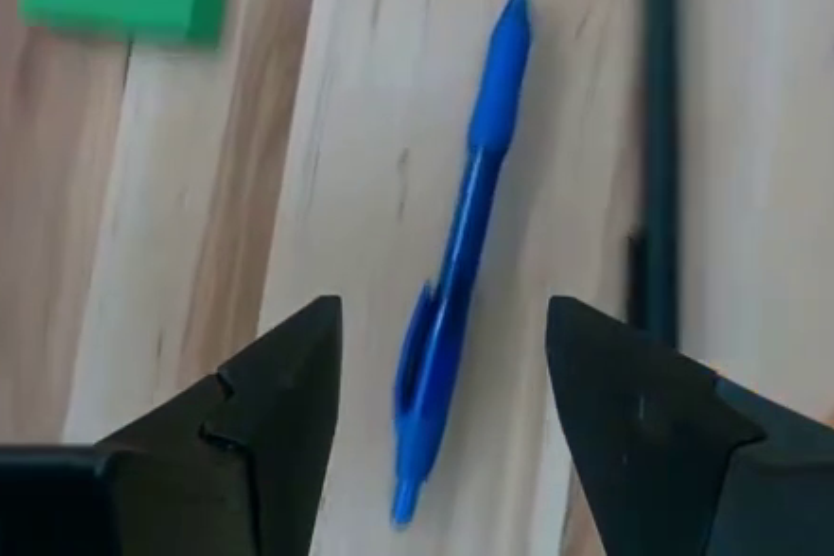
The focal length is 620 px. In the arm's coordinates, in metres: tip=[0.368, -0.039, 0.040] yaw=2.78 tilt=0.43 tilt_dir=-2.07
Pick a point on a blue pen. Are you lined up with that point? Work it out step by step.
Blue pen: at (456, 261)
Going straight down, the gripper lands at: (427, 309)
Error right in the image ≈ 0.007 m
Error up in the image ≈ 0.012 m
Image right, in the arm's axes = (cos(yaw), sin(yaw)) = (cos(2.78), sin(2.78)) = (-0.935, 0.354)
Image up, in the arm's axes = (-sin(yaw), cos(yaw)) = (-0.354, -0.935)
Move = error right × image right + error up × image up = 0.007 × (-0.935, 0.354) + 0.012 × (-0.354, -0.935) = (-0.011, -0.009) m
Target = tip + move = (0.368, -0.039) + (-0.011, -0.009) = (0.357, -0.048) m
Length of the move = √((-0.011)² + (-0.009)²) = 0.014 m
Lined up (within 0.02 m)? 0.014 < 0.02, so yes
